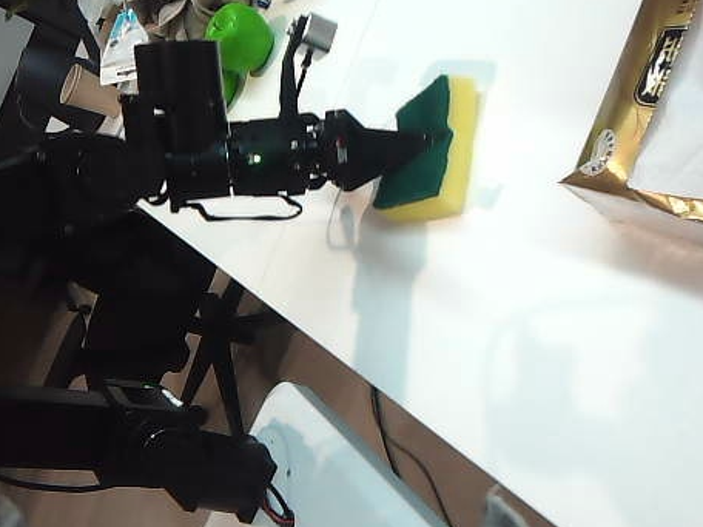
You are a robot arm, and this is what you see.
[request] What depth does the camera see the point at <174, 486> at (centimeters)? Digits only.
[reply] 53.4
[request] Quick one: the point at <666, 205> nearer the lens than the point at <631, 284>? Answer yes or no.
[reply] Yes.
[request] The point at <580, 524> — depth (centimeters)? Digits only.
[reply] 37.7
[request] Determine the additional camera distance of the point at <290, 404> over the point at <168, 80>. Give it in centimeters. Digits only.
[reply] 14.5
[request] How far is the point at <333, 156> from where the picture was taken (centimeters)? Digits only.
[reply] 49.4
